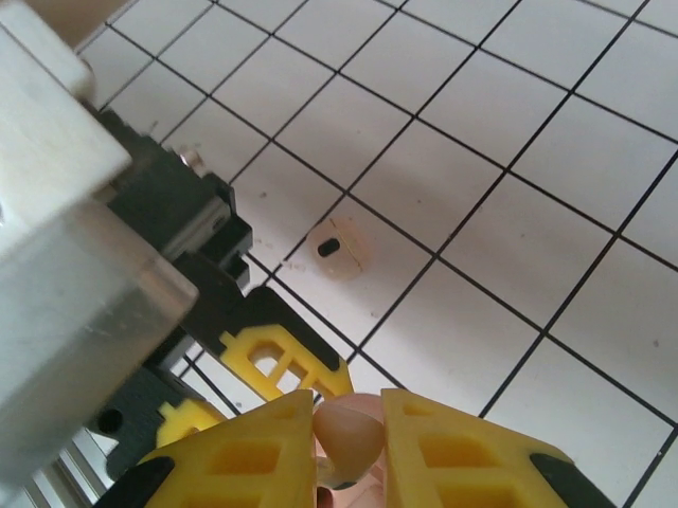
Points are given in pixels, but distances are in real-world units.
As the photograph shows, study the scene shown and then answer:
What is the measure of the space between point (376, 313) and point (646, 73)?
32.3 centimetres

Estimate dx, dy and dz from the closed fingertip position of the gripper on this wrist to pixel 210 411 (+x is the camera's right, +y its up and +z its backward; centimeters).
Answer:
(-3.9, -1.0, -2.7)

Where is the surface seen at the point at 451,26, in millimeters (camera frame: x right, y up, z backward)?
(116, 237, -425)

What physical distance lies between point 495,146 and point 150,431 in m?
0.353

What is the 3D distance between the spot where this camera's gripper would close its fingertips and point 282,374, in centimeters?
4.0

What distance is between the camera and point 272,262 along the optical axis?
0.370 metres

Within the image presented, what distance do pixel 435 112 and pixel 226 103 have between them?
8.59 inches

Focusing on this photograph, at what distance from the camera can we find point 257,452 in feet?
0.233

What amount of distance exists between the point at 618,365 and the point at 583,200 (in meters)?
0.132

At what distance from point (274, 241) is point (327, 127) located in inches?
4.99

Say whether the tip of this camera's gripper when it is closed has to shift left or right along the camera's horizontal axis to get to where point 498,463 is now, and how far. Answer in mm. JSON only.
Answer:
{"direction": "right", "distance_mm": 21}

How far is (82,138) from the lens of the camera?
0.220ft

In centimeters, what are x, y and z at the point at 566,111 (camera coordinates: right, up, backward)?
(20.3, 13.1, -37.1)

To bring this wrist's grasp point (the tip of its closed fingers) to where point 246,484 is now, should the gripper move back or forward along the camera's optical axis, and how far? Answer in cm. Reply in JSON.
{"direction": "back", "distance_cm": 3.6}

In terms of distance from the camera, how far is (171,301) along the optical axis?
0.209 ft

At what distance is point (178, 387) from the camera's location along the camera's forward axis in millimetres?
120

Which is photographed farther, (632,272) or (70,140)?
(632,272)

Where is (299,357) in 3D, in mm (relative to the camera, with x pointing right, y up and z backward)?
(-12, -31, -131)

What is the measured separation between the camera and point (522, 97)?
38.3 cm

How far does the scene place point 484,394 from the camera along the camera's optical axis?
12.00 inches

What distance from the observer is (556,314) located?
1.033 feet

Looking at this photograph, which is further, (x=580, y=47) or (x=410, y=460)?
(x=580, y=47)

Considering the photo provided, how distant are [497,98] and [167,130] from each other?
0.335m

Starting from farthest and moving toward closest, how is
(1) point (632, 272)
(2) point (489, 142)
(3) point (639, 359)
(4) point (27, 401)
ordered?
(2) point (489, 142), (1) point (632, 272), (3) point (639, 359), (4) point (27, 401)

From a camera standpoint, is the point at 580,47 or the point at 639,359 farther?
the point at 580,47

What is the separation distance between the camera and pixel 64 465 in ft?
1.123

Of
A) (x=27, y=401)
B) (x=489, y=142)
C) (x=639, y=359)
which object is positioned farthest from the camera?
(x=489, y=142)
